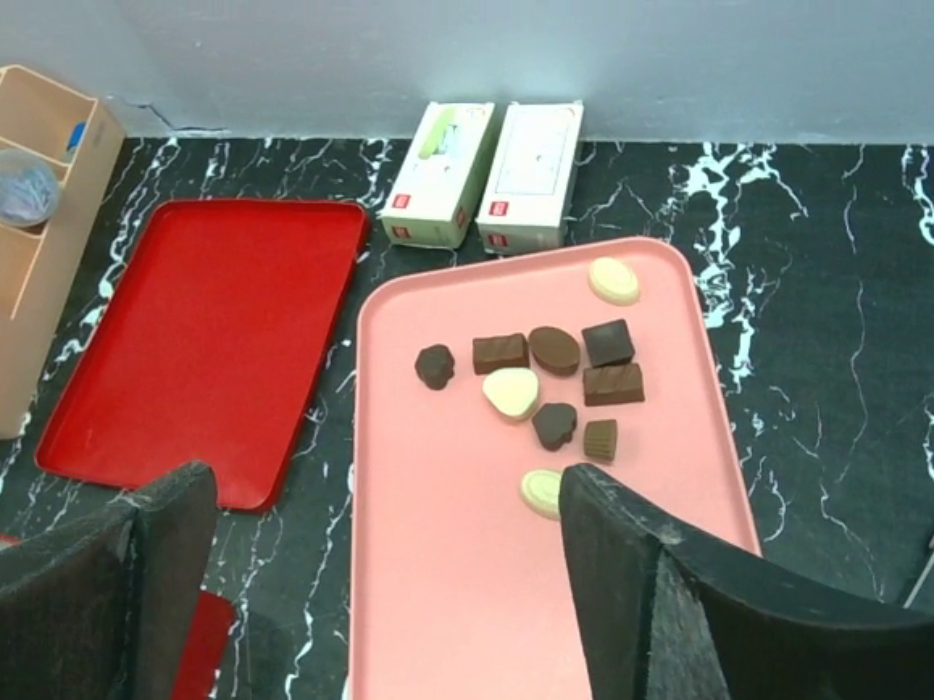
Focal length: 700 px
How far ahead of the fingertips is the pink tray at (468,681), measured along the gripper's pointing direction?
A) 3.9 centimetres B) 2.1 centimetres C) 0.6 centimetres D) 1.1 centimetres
A) 3.9 centimetres
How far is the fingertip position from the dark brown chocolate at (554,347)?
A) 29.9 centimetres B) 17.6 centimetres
A) 29.9 centimetres
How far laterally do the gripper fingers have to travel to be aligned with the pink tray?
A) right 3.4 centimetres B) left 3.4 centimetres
A) right 3.4 centimetres
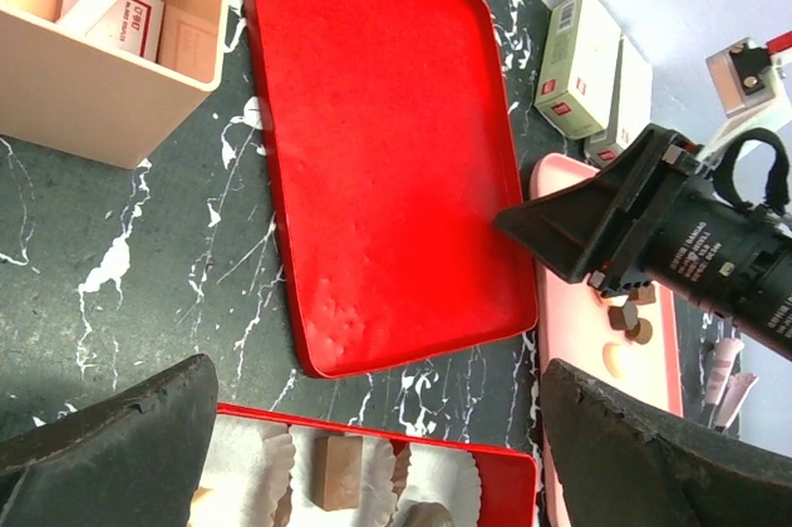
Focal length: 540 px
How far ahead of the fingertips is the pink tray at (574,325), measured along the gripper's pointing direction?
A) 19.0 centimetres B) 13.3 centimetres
A) 19.0 centimetres
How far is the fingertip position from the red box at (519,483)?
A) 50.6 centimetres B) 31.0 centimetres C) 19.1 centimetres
C) 19.1 centimetres
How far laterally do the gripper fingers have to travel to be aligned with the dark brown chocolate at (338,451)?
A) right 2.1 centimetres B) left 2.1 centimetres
B) left 2.1 centimetres
